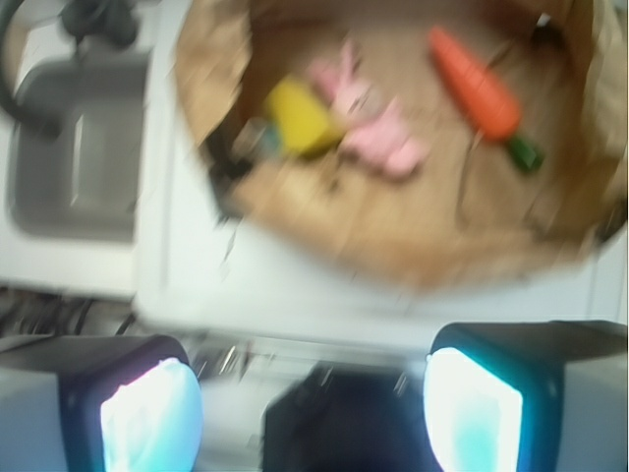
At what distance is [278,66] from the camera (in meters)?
0.26

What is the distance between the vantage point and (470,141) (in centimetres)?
25.1

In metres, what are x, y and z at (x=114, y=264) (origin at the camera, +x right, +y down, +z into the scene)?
(-0.167, 0.021, 0.287)

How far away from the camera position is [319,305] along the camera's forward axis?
0.27 meters

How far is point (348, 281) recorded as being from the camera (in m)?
0.26

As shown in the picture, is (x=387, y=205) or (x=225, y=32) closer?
(x=225, y=32)

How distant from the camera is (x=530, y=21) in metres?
0.23

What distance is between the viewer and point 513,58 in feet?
0.80

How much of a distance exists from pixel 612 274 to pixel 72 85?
1.672ft

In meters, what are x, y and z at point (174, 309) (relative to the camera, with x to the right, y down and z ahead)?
(-0.108, 0.059, 0.279)

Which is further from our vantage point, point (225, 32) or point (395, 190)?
point (395, 190)

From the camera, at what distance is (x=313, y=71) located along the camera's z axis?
0.25m

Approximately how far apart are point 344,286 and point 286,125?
13.2cm

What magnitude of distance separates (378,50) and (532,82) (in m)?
0.12

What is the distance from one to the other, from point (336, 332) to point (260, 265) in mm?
84

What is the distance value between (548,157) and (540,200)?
3.4cm

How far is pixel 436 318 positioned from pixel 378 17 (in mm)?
248

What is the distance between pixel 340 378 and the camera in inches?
10.39

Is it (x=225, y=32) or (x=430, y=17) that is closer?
(x=225, y=32)

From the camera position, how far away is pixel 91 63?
0.28 meters

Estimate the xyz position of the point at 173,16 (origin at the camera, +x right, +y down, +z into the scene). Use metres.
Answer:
(-0.110, -0.197, 0.270)
